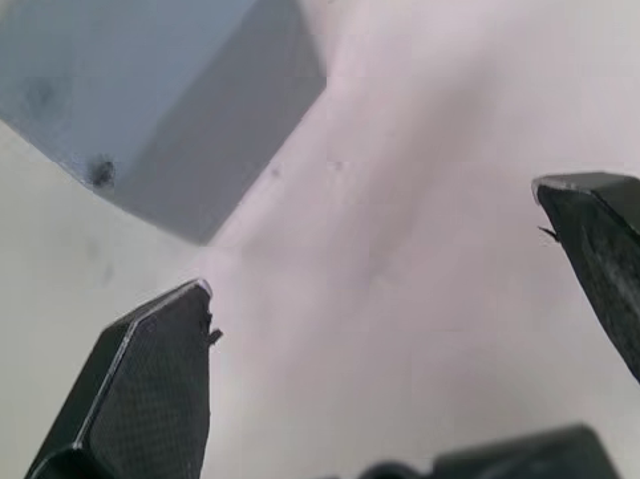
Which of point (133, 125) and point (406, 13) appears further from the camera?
point (406, 13)

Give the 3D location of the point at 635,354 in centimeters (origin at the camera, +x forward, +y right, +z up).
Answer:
(7.8, 4.8, -1.7)

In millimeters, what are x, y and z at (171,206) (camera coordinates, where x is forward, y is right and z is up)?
(145, -41, 9)

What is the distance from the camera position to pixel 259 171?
0.17m

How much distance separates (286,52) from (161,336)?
8.9 centimetres

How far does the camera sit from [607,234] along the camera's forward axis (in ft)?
0.25

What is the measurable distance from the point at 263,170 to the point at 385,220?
0.143 ft

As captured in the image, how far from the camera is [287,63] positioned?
146 millimetres

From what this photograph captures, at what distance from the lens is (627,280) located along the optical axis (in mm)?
75

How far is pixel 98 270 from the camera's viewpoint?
176 millimetres

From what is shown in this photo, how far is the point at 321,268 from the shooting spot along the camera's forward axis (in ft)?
0.49

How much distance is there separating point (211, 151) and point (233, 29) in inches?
1.39

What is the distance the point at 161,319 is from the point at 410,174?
9.0 cm

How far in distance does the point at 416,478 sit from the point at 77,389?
0.159ft

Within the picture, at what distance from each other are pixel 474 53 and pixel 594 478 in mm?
141

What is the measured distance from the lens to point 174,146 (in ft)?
0.43

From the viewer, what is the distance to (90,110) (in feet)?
0.40

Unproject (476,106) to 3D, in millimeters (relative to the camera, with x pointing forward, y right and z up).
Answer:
(157, 48, 41)

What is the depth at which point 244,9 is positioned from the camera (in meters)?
0.12
